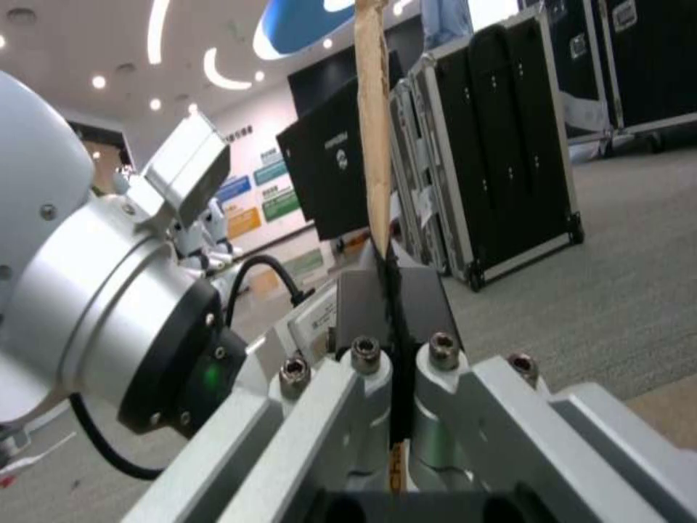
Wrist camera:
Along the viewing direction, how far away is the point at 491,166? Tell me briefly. In camera coordinates, the point at 491,166 has a depth of 1.33 m.
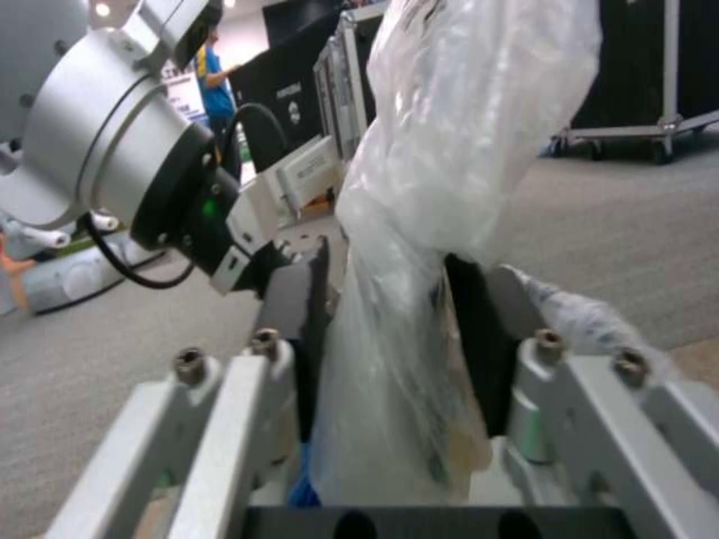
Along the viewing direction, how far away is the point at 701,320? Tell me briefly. In camera coordinates, the point at 701,320 has a depth of 0.71 m.
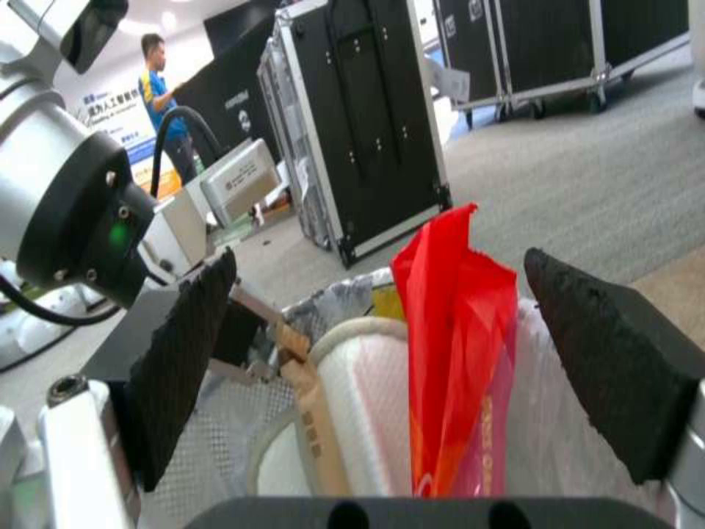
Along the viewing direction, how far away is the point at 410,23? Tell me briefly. In camera coordinates, the point at 410,23 has a depth of 1.24 m.
